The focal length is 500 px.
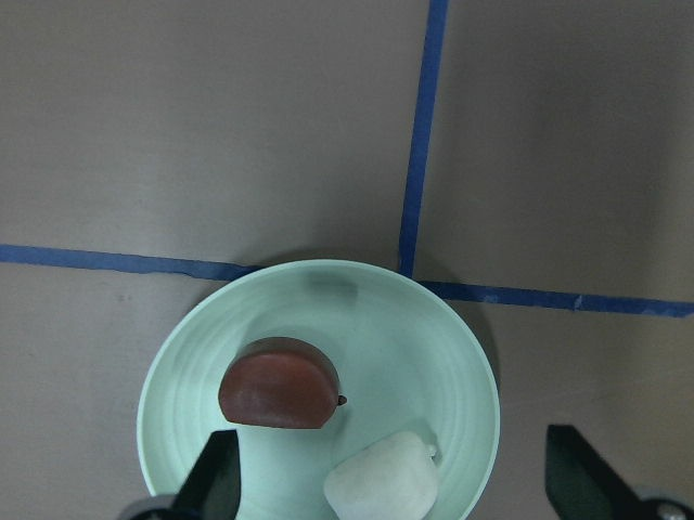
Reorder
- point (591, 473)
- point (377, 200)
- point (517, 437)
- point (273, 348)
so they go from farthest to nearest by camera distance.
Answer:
point (517, 437), point (377, 200), point (273, 348), point (591, 473)

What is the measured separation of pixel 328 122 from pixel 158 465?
8.32 inches

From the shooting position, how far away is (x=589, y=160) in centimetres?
28.5

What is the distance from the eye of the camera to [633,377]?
1.024 feet

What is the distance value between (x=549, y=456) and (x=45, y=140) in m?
0.276

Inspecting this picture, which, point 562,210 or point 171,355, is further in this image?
point 562,210

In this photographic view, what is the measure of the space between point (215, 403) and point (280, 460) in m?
0.053

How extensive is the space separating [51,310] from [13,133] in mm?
96

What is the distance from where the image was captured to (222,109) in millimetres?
267

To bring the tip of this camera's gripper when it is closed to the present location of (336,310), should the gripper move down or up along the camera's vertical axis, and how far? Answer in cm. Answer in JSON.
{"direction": "up", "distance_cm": 3.0}

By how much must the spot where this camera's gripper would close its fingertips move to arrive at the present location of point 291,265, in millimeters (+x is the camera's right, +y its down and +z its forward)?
(-42, -55, 97)

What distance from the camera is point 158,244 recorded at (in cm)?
27.7

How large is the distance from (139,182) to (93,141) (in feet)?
0.101

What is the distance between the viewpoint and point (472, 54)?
27.0 centimetres

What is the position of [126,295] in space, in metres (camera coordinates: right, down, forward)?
(-0.125, 0.019, 0.281)

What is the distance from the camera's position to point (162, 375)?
271mm

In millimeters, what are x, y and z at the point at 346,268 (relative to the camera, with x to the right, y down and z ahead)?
(-2, 3, 262)

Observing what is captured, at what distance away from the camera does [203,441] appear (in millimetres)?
293

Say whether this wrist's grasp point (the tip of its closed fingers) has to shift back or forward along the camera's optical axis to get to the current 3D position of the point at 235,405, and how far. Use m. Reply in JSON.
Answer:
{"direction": "forward", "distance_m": 0.094}

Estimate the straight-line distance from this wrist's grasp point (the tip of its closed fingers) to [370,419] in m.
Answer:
0.145

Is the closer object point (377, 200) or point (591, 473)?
point (591, 473)

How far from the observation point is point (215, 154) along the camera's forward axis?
0.271 m

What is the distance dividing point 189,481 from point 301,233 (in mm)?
178

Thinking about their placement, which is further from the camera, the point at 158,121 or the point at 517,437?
the point at 517,437

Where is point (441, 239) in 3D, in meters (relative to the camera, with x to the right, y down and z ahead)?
(0.053, -0.013, 0.288)

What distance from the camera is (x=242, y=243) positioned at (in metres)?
0.280

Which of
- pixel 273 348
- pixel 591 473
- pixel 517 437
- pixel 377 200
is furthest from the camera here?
pixel 517 437
